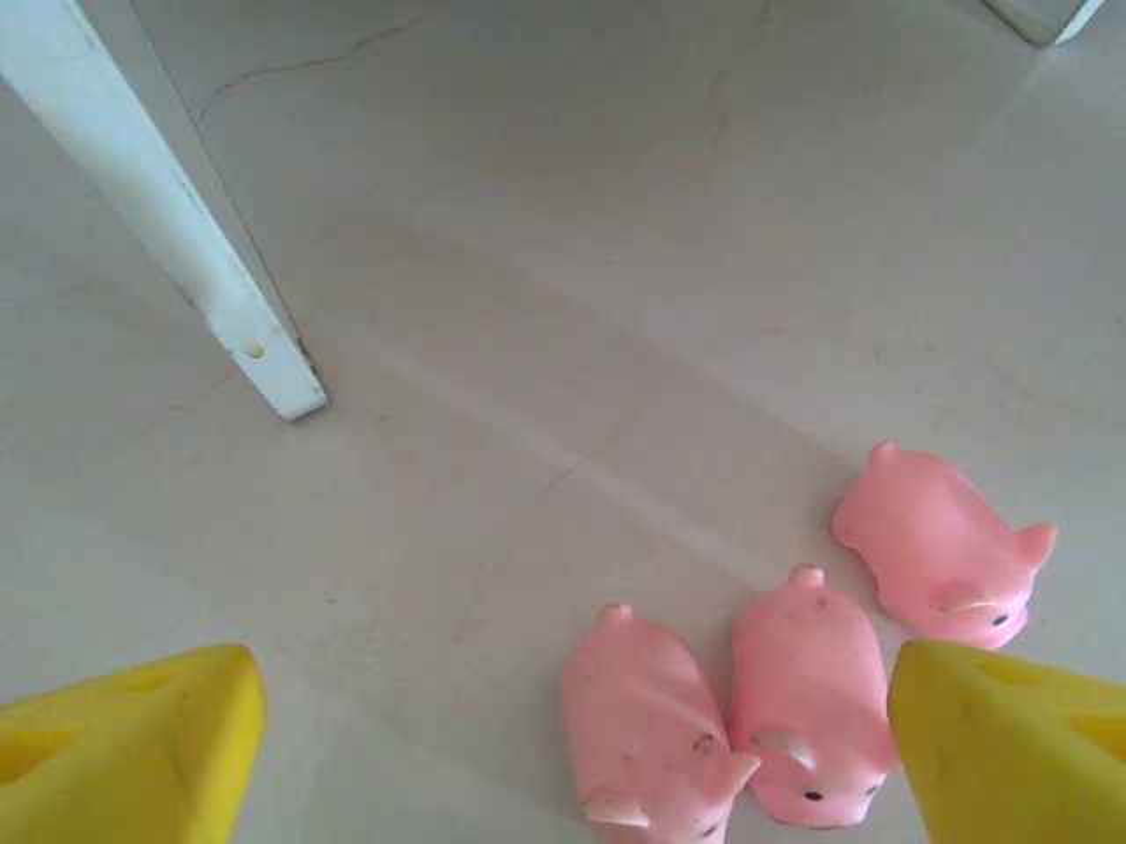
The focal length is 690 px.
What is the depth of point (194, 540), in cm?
16.0
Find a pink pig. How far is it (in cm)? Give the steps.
Position in the image: (952, 567)
Opposite edges: (900, 620), (976, 489)
Span in the image = sqrt((976 - 900)**2 + (620 - 489)**2) = 151 px
Physical span ~ 3.3 cm
Distance = focal length * physical span / span in the image = 690 * 3.3 / 151 = 15.1 cm
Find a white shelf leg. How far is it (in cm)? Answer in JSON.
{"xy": [60, 69], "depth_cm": 8.3}
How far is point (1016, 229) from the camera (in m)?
0.21
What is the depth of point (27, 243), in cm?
19.0
